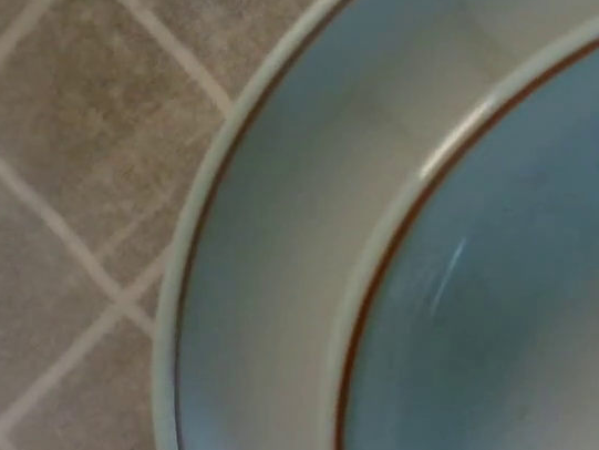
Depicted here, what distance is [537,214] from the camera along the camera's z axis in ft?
0.574

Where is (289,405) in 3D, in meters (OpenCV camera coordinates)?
(-0.002, 0.033, 0.181)

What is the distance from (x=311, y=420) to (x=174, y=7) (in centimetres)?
7.8

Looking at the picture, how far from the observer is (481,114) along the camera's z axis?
0.559 ft

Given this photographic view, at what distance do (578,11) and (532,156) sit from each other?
0.95 inches

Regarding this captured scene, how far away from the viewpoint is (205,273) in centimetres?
17.5

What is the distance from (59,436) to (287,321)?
0.177 feet

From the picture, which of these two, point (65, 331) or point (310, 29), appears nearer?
point (310, 29)

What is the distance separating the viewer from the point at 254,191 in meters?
0.174

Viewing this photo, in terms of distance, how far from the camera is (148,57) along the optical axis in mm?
184

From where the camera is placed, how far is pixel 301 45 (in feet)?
0.546

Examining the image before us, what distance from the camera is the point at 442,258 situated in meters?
0.178

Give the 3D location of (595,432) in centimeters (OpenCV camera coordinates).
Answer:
(5.4, 3.8, 18.1)

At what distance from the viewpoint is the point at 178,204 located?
18.7cm

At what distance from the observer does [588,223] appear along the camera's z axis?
0.573 ft

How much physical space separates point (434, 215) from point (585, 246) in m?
0.027

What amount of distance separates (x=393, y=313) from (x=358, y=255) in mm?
13

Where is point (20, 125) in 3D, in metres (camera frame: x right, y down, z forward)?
(-0.051, -0.018, 0.188)

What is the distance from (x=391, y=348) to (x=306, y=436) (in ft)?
0.074
